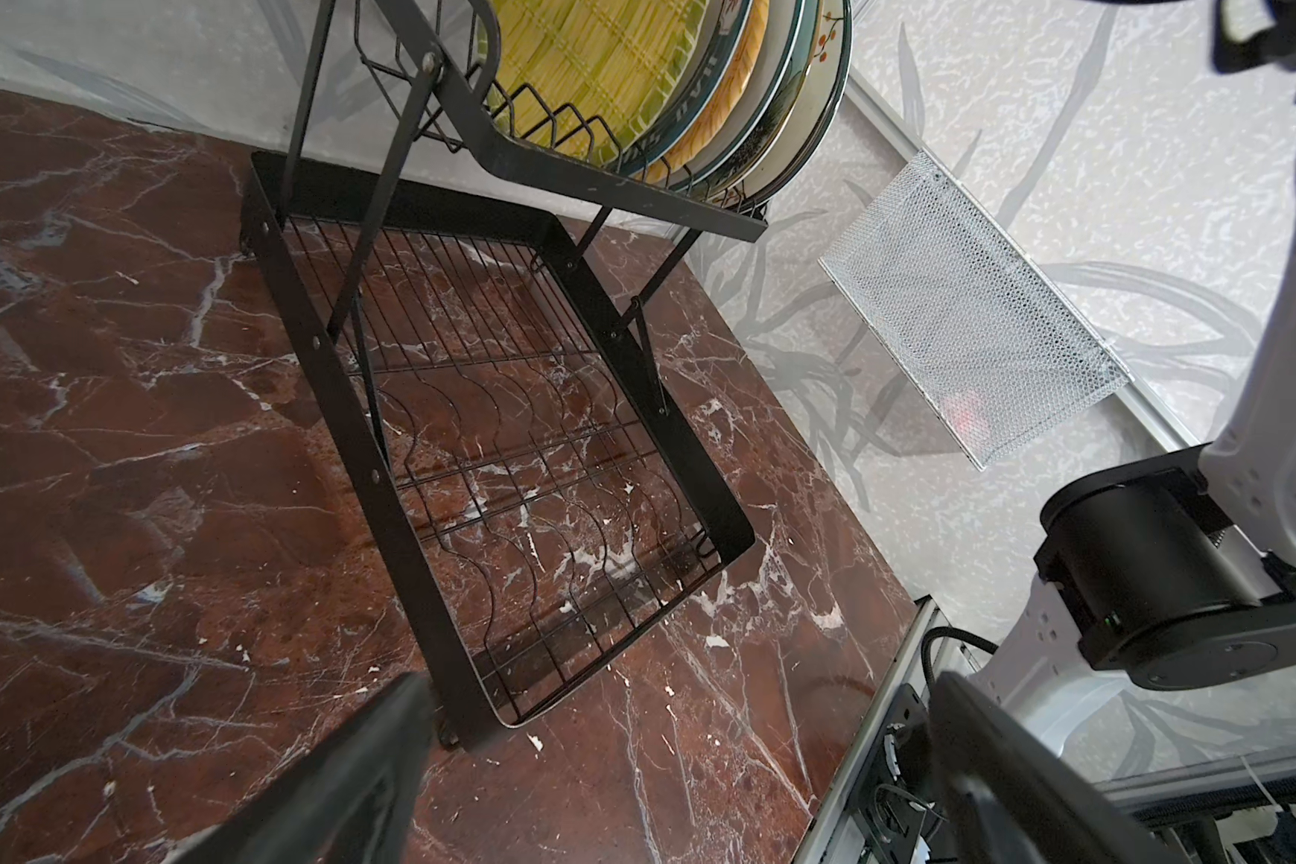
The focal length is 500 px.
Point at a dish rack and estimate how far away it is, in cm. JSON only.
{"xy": [550, 508], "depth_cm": 43.2}
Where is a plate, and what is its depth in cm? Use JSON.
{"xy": [600, 33], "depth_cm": 29.4}
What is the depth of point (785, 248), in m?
0.867
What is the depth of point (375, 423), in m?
0.298
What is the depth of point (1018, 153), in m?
0.659
